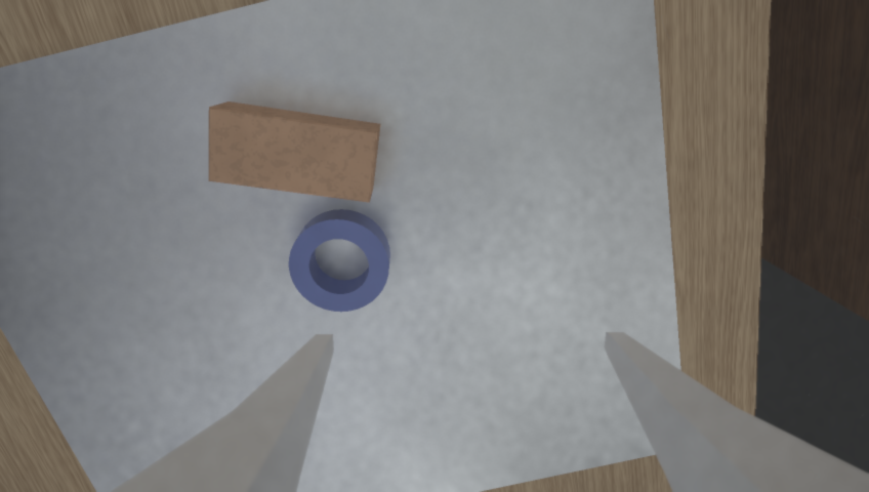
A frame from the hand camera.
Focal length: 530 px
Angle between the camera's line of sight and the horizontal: 70 degrees
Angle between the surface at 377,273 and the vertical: 90 degrees
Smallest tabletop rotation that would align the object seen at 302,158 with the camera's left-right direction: 9 degrees
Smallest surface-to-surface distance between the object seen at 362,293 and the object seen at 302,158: 14 mm
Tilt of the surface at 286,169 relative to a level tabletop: 0 degrees
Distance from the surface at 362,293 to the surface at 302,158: 81 mm
